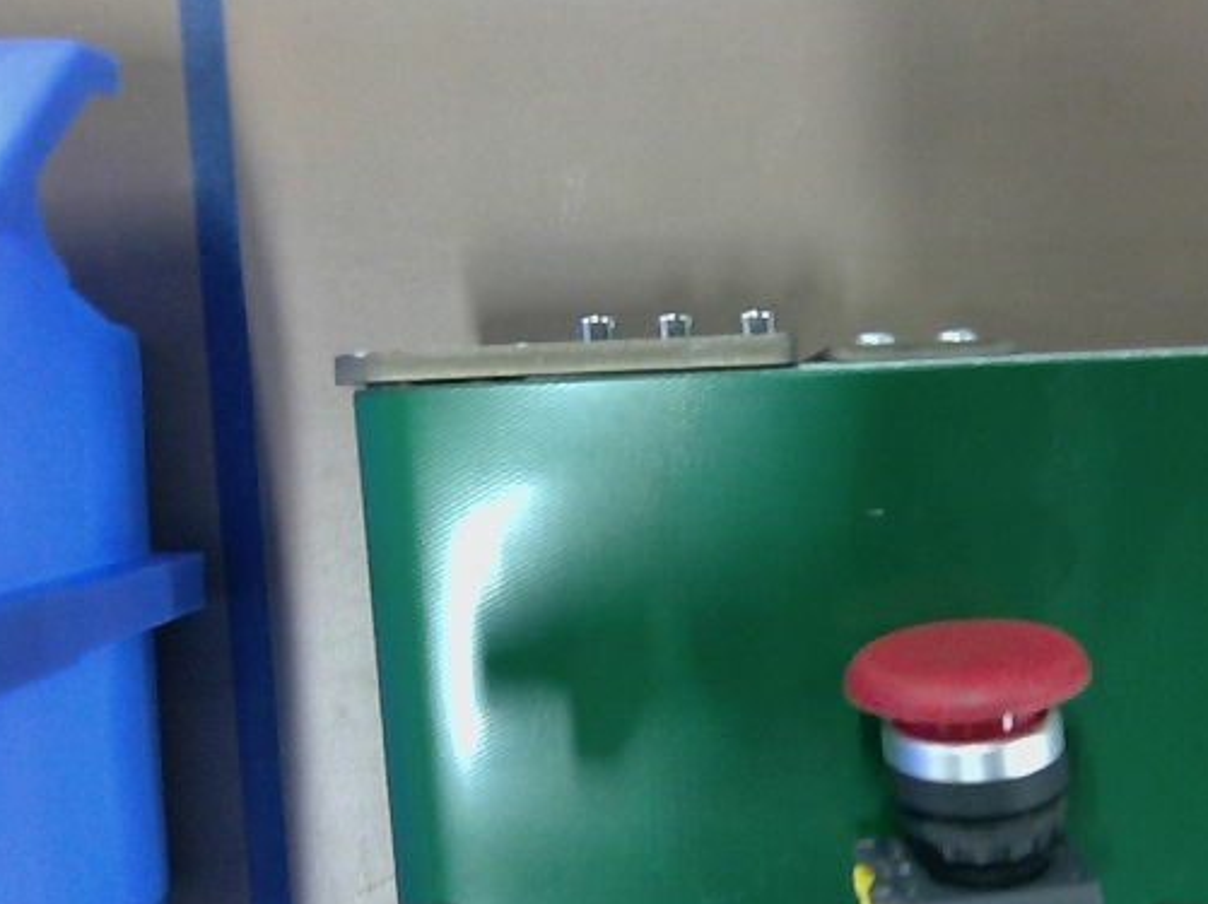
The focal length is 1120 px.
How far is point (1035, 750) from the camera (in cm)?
19.5
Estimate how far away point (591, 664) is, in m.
0.20
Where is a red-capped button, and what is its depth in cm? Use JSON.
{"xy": [943, 681], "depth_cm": 19.3}
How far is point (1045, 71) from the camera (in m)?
0.26
